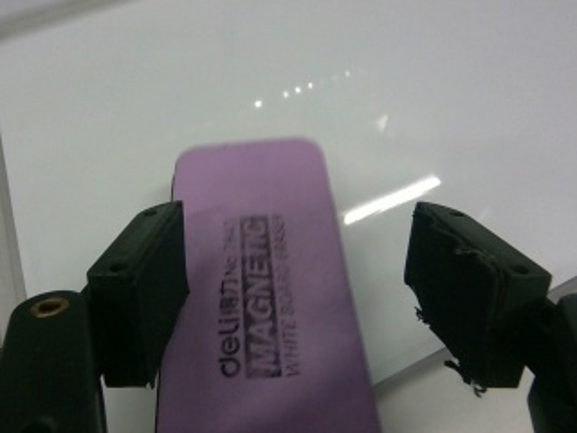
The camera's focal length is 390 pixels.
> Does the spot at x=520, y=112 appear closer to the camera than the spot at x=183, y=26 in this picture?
yes
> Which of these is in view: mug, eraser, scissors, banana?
Eraser
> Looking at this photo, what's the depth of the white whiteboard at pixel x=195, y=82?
7.5 in
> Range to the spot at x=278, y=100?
7.3 in
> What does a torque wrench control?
How tightly a fastener is turned
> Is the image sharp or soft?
The image is somewhat soft and grainy, with glare reflecting off the white surface.
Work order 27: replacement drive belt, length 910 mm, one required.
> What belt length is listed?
The listed belt length is 910 mm.
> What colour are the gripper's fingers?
Black
